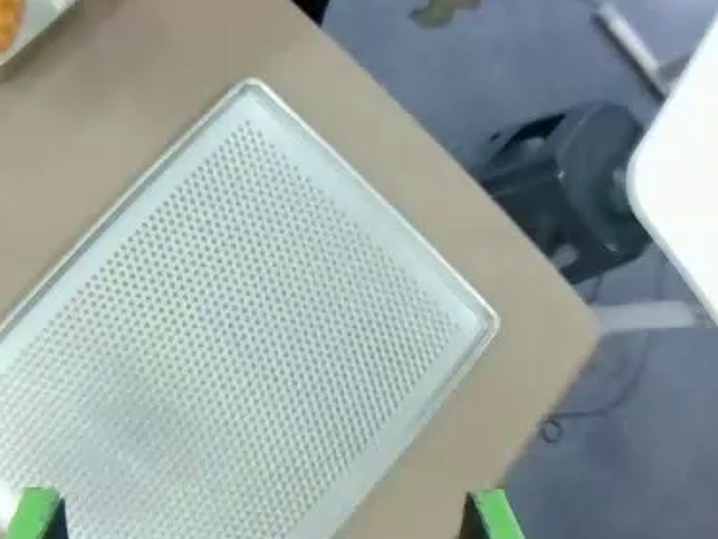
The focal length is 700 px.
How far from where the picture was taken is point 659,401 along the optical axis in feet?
5.819

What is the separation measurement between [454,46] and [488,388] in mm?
1291

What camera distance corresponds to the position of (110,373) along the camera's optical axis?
1.658 feet

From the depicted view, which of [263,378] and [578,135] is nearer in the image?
[263,378]

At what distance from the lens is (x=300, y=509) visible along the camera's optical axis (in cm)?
54.2

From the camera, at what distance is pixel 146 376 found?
1.688ft

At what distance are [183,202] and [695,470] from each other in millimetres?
1805

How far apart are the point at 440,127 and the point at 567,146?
18.90 inches

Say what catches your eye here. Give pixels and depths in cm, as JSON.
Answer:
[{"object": "perforated tray", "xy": [223, 392], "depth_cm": 53.3}]

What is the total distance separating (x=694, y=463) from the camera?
1800 mm

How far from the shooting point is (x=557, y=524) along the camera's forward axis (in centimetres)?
163.3

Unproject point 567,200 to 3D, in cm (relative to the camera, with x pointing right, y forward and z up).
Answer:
(38.2, 123.0, 12.7)

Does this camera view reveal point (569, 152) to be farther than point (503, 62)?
No

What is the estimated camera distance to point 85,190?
0.515 m

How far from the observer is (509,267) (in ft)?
2.073

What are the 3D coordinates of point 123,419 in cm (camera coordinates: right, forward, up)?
(-18.0, 50.5, -11.5)

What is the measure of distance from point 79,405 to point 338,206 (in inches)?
10.49

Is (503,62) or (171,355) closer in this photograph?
(171,355)
